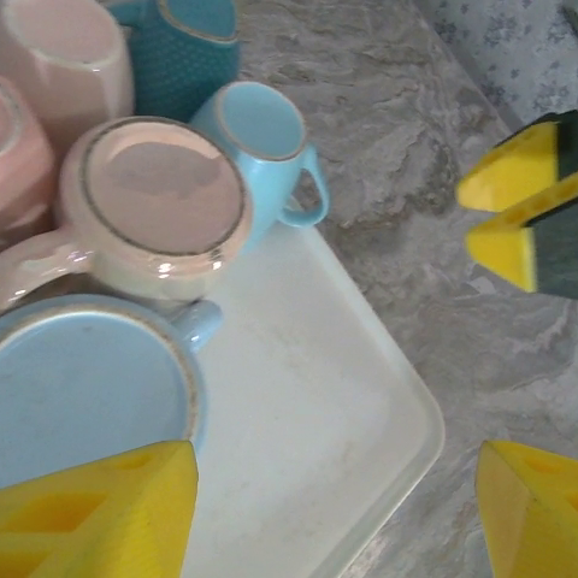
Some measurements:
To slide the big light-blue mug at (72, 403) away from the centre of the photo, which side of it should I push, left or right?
right
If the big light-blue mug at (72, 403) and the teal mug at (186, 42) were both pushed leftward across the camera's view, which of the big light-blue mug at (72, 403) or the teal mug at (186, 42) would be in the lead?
the big light-blue mug
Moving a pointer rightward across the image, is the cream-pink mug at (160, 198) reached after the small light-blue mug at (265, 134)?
no
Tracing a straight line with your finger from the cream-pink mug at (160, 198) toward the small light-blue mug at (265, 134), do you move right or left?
right
